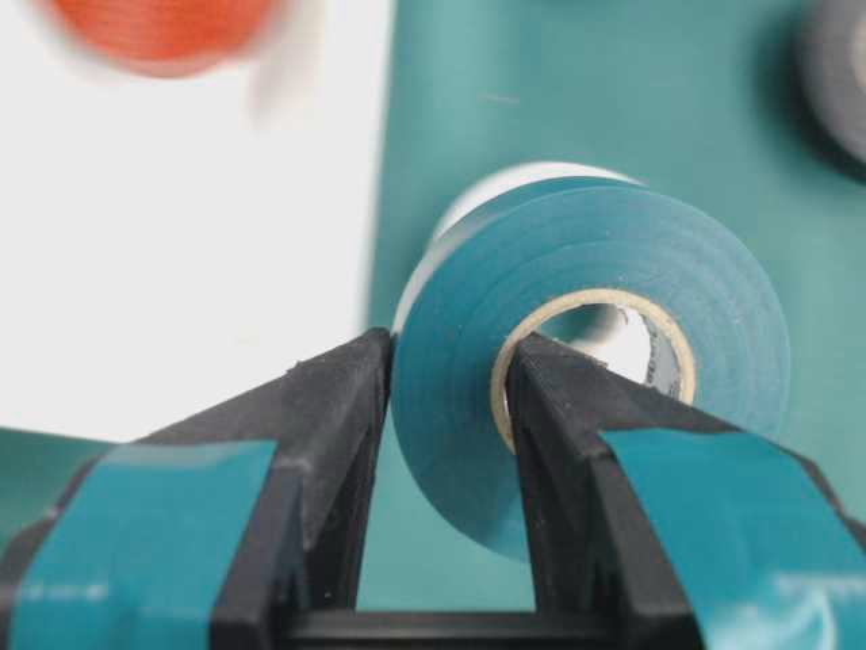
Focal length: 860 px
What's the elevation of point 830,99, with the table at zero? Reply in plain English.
Its height is 1.9 centimetres.

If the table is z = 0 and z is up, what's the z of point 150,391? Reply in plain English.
Its height is 0.0 centimetres.

